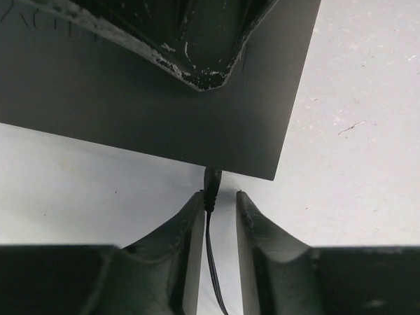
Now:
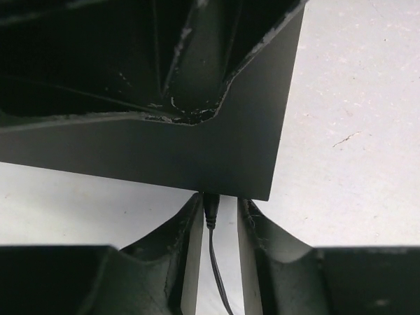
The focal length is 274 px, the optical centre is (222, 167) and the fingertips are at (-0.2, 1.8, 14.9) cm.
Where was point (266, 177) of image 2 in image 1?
[273, 155]
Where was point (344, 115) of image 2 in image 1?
[351, 103]
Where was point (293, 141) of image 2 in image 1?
[299, 126]
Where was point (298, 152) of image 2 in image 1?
[303, 138]
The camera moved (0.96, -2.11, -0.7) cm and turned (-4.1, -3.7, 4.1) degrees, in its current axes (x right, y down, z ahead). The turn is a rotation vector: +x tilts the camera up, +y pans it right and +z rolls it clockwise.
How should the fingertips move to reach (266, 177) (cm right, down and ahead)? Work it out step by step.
Same point in image 1: (273, 155)
Lens distortion: small
Without the rotation = (273, 155) rotated by (4.1, 3.7, -4.1) degrees = (290, 131)
Disparity in y = 131 - 177 = -46 px
Pixels from centre = 131 - 167 = -36 px
Depth = (focal length * move down - pixels from centre * move ahead) / disparity = (274 * (-2.11) - (-36) * (-0.7)) / (-46) = (-578.14 - 25.2) / (-46) = -603.34 / (-46) = 13.1 cm
Right of the camera = (x - centre x) * depth / focal length = (266 - 222) * 13.1 / 274 = 2.1 cm
Down from the camera = (y - centre y) * depth / focal length = (177 - 167) * 13.1 / 274 = 0.5 cm
Offset = (right, down, depth) - fingertips = (2.1, 0.5, 13.1) - (-0.2, 1.8, 14.9) = (2.3, -1.3, -1.8) cm
Would closing now pinch that exact spot? no
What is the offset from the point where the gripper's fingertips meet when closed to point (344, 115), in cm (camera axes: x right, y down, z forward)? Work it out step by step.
Same point in image 1: (351, 103)
Lens distortion: small
Without the rotation = (351, 103) rotated by (4.1, 3.7, -4.1) degrees = (370, 69)
Disparity in y = 69 - 115 = -46 px
Pixels from centre = 69 - 167 = -98 px
Depth = (focal length * move down - pixels from centre * move ahead) / disparity = (274 * (-2.11) - (-98) * (-0.7)) / (-46) = (-578.14 - 68.6) / (-46) = -646.74 / (-46) = 14.1 cm
Right of the camera = (x - centre x) * depth / focal length = (344 - 222) * 14.1 / 274 = 6.3 cm
Down from the camera = (y - centre y) * depth / focal length = (115 - 167) * 14.1 / 274 = -2.7 cm
Offset = (right, down, depth) - fingertips = (6.3, -2.7, 14.1) - (-0.2, 1.8, 14.9) = (6.5, -4.5, -0.8) cm
Would closing now pinch that exact spot? no
